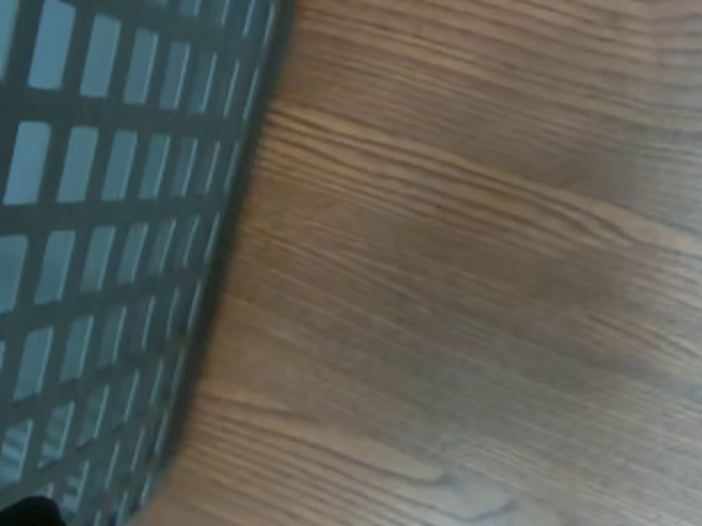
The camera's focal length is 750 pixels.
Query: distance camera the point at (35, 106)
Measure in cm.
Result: It's about 23.2 centimeters away.
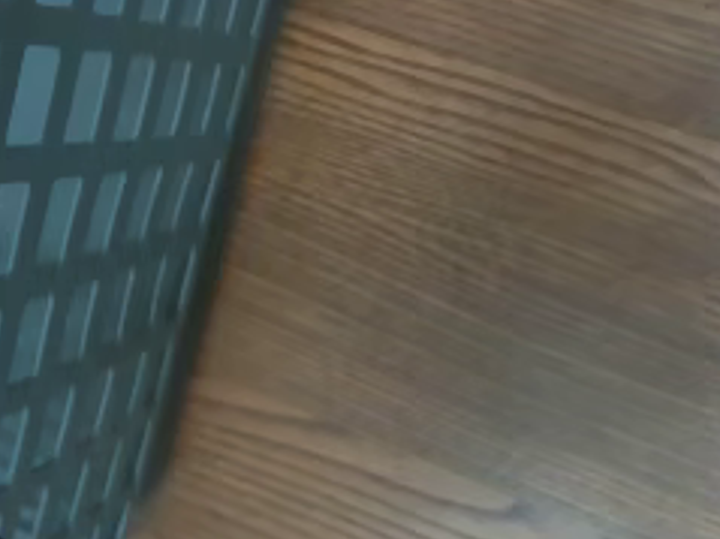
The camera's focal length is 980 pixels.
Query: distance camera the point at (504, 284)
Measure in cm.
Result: It's about 38.8 centimeters away.
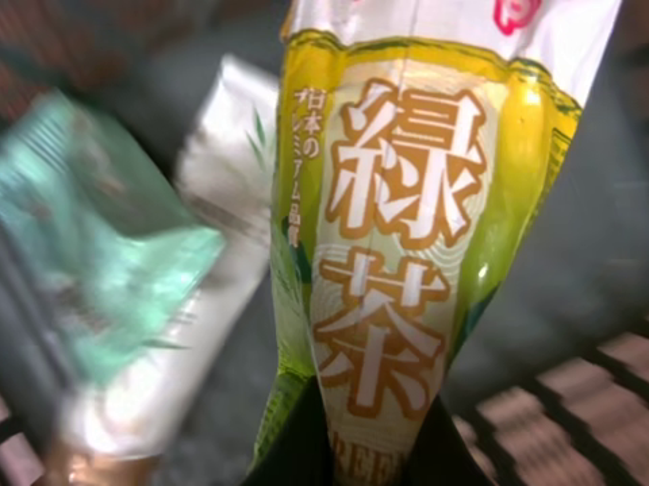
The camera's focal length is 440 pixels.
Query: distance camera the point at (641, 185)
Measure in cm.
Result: It's about 21.9 centimeters away.
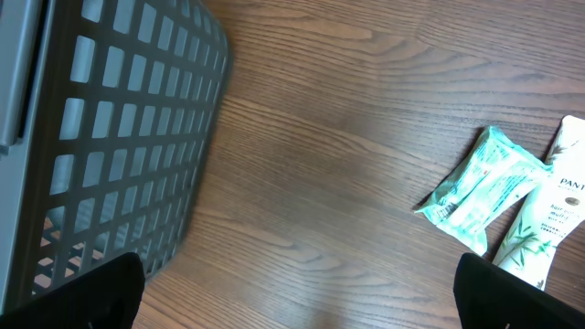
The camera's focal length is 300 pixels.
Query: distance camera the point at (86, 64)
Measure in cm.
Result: It's about 17.1 centimeters away.
